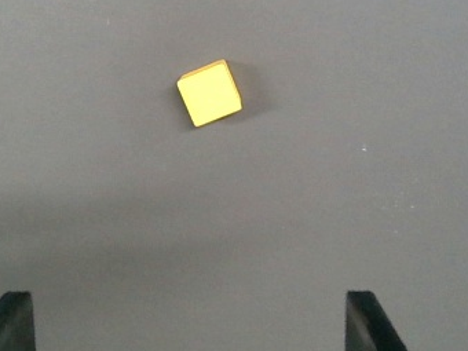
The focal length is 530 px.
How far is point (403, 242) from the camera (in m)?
0.607
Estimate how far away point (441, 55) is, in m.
0.566
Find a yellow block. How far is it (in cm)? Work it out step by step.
Pixel: (208, 91)
Opposite edges: (184, 103), (234, 83)
Size in pixels = √((234 - 184)² + (103 - 83)²) = 54 px
Physical size ≈ 5.3 cm
Distance = focal length × physical size / size in pixels = 530 × 5.3 / 54 = 52.0 cm
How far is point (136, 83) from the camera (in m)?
0.583
